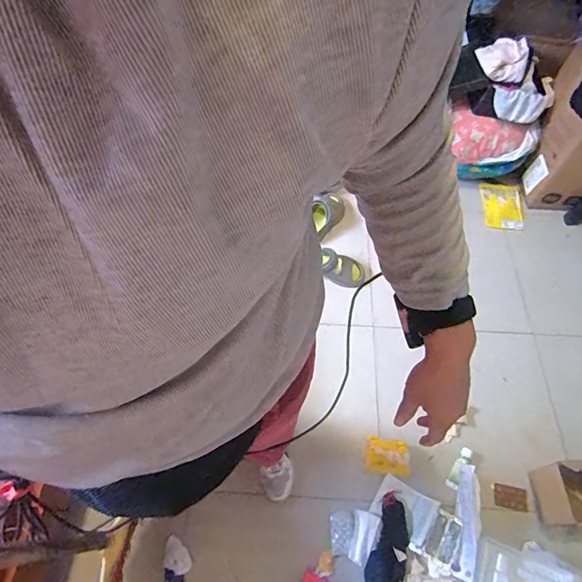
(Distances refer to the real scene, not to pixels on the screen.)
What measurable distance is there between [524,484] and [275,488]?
77.7 centimetres

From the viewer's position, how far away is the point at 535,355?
1480 millimetres

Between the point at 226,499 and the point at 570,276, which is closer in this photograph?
the point at 226,499

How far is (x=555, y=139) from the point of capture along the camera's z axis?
1647mm

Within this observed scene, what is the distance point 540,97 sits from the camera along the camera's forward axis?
158.5 cm

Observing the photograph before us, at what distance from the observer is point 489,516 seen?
47.60 inches

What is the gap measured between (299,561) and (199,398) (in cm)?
115.4

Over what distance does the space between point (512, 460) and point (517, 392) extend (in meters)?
0.24

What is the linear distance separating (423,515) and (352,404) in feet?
1.25

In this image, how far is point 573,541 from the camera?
1161 millimetres

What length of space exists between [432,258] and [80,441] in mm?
322

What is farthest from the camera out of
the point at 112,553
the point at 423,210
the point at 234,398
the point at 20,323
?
the point at 112,553

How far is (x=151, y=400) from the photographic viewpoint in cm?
24.8

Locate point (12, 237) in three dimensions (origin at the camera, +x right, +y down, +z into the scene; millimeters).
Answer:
(-94, -18, 136)

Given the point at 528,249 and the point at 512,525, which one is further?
the point at 528,249

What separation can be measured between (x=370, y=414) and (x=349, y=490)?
9.72 inches

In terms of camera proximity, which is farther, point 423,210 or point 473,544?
point 473,544

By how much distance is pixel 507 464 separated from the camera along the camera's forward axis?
1295 millimetres

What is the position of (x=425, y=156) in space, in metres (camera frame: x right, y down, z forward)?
(0.103, -0.103, 0.308)

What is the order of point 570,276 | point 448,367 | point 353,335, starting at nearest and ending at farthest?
point 448,367 → point 353,335 → point 570,276

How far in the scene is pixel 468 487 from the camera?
1.23m

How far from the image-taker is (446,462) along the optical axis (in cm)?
129.0

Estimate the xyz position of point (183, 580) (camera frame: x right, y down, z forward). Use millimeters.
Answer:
(-311, 834, 1155)
